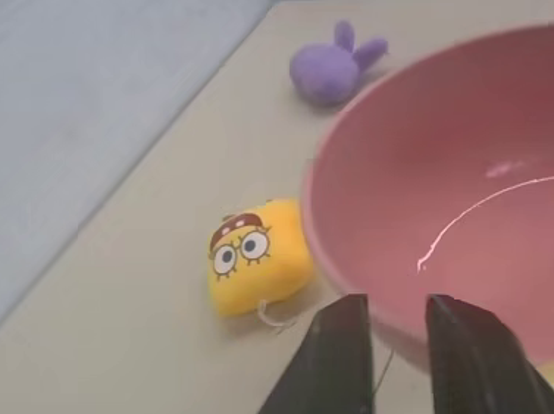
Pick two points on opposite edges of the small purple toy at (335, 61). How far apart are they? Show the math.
True size: about 5.9 cm
Edge pixels: (312, 44), (359, 80)
Apparent size = sqrt((359 - 312)^2 + (80 - 44)^2) = 59 px
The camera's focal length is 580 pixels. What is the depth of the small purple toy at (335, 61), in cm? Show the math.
Depth = focal length * true size / apparent size = 580 * 5.9 / 59 = 58.0 cm
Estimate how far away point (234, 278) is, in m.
0.370
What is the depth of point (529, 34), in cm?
20.5
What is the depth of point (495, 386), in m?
0.068
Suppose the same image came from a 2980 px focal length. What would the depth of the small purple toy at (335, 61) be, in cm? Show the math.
Depth = focal length * true size / apparent size = 2980 * 5.9 / 59 = 298.0 cm
